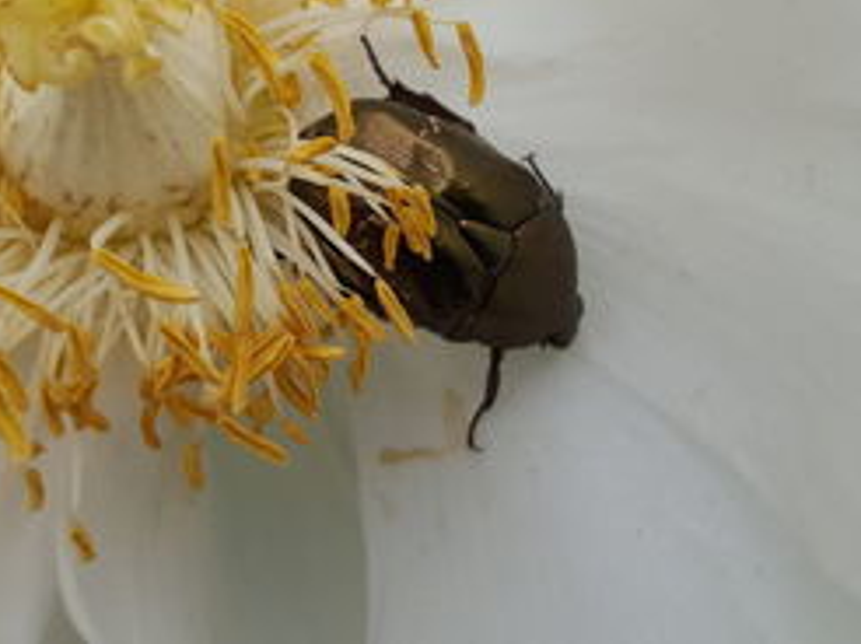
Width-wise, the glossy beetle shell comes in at 12 mm.
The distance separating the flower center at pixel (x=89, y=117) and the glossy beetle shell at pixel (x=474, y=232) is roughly 22 mm.
